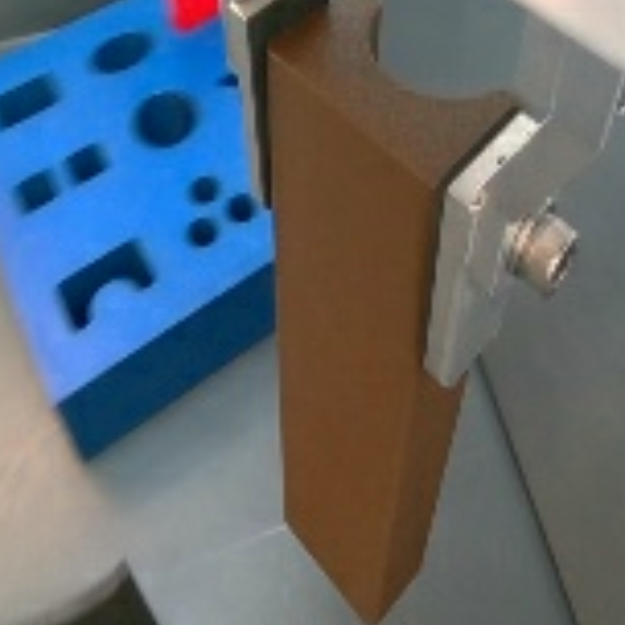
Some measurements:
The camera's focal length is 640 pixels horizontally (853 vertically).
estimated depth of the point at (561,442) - 341 mm
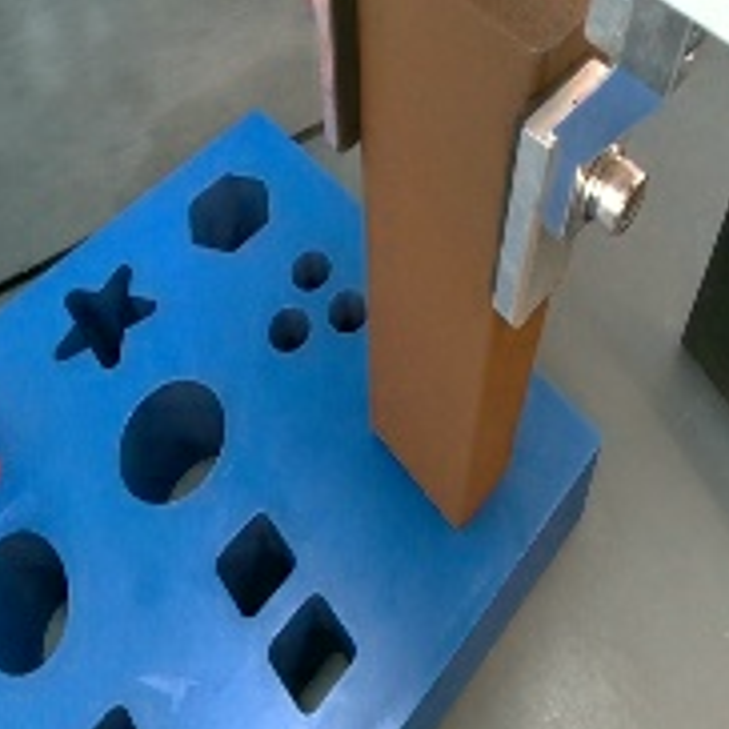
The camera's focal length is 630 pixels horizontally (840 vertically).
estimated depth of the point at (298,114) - 399 mm
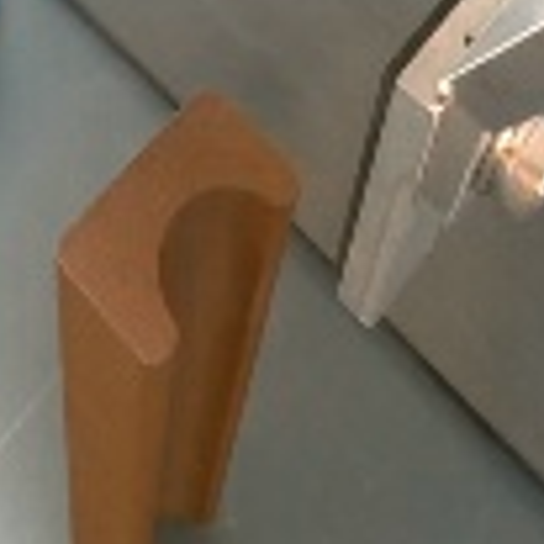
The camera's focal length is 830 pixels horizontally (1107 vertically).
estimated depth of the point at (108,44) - 379 mm
